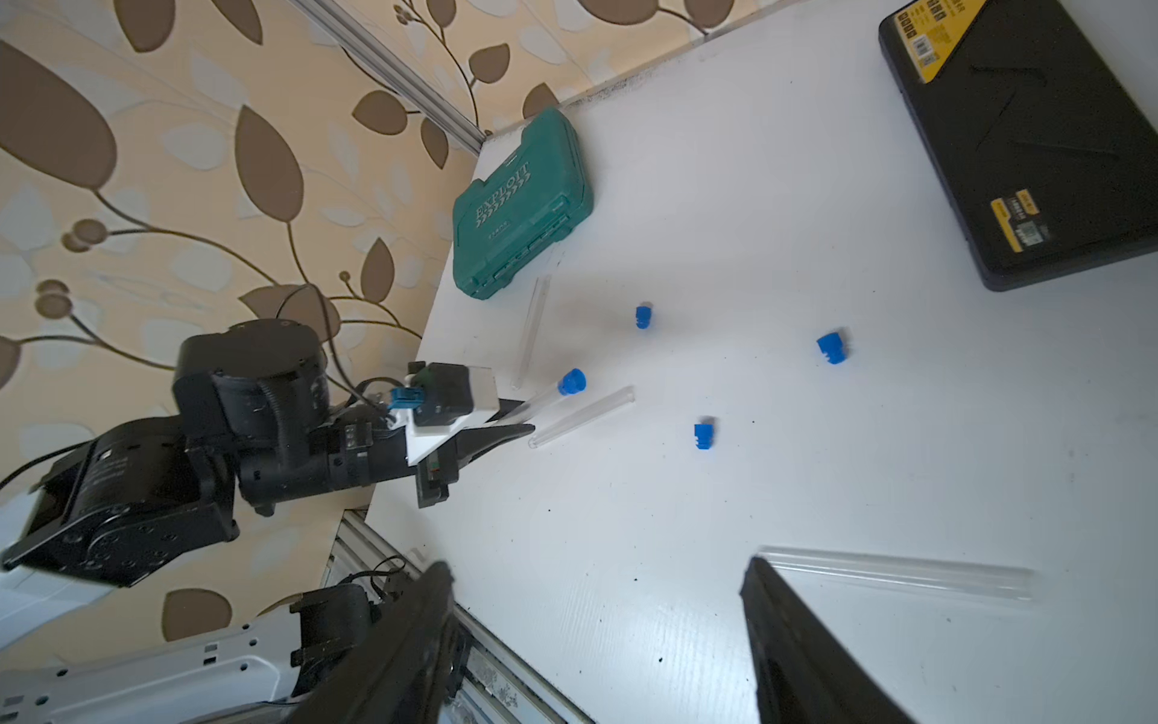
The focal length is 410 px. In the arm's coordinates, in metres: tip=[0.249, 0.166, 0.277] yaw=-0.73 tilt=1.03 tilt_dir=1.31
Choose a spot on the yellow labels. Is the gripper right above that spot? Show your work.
Yellow labels: pixel (1018, 223)
Spot straight below the gripper: (816, 559)
Gap right in the image ≈ 0.158 m
Gap up in the image ≈ 0.186 m
Image right, in the arm's axes = (cos(yaw), sin(yaw)) = (cos(-0.73), sin(-0.73)) = (0.745, -0.667)
Image up, in the arm's axes = (-sin(yaw), cos(yaw)) = (0.667, 0.745)
Move = gap right × image right + gap up × image up = 0.158 × (0.745, -0.667) + 0.186 × (0.667, 0.745) = (0.242, 0.033) m
Target = tip + move = (0.249, 0.166) + (0.242, 0.033) = (0.491, 0.199) m
Length of the move = √(0.242² + 0.033²) = 0.244 m
Lined up (within 0.02 m)? 0.244 ≥ 0.02, so no
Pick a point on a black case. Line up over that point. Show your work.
Black case: pixel (1035, 125)
Spot straight below the gripper: (816, 559)
Gap right in the image ≈ 0.185 m
Gap up in the image ≈ 0.248 m
Image right, in the arm's axes = (cos(yaw), sin(yaw)) = (cos(-0.73), sin(-0.73)) = (0.745, -0.667)
Image up, in the arm's axes = (-sin(yaw), cos(yaw)) = (0.667, 0.745)
Move = gap right × image right + gap up × image up = 0.185 × (0.745, -0.667) + 0.248 × (0.667, 0.745) = (0.303, 0.061) m
Target = tip + move = (0.249, 0.166) + (0.303, 0.061) = (0.552, 0.227) m
Length of the move = √(0.303² + 0.061²) = 0.309 m
Lined up before moving (within 0.02 m)? 0.309 ≥ 0.02, so no
